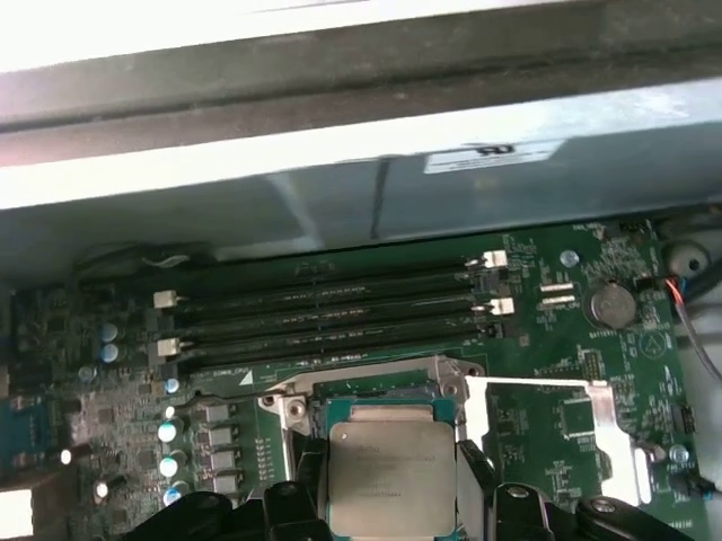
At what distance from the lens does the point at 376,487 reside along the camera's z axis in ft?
0.477

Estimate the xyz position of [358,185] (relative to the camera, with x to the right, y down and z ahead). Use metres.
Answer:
(-0.001, -0.022, 0.109)

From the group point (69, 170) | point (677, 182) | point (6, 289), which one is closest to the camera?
point (69, 170)

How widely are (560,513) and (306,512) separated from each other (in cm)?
5.9

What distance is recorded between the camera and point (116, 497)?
0.199 meters

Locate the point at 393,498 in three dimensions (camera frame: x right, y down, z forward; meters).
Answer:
(0.010, 0.073, 0.145)

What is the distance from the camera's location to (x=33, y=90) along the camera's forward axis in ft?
0.193

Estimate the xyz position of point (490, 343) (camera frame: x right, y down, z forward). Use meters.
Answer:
(0.059, 0.031, 0.205)

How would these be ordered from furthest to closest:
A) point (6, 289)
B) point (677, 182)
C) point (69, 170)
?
point (6, 289), point (677, 182), point (69, 170)

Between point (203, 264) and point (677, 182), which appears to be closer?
point (677, 182)

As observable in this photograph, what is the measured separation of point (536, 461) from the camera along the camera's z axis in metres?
0.201

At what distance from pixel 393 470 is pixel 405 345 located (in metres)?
0.065

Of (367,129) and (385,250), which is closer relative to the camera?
(367,129)

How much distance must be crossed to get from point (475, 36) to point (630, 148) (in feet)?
0.232

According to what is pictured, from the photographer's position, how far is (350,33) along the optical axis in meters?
0.059

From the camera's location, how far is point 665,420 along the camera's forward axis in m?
0.203

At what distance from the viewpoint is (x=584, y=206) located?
7.36 inches

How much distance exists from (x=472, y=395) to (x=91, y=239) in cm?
15.9

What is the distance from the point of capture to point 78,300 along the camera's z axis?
205 millimetres

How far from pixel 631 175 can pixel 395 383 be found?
124 mm

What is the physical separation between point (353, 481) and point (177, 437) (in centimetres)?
9.7

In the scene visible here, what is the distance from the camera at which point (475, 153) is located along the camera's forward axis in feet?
0.328

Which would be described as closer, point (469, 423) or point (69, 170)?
point (69, 170)
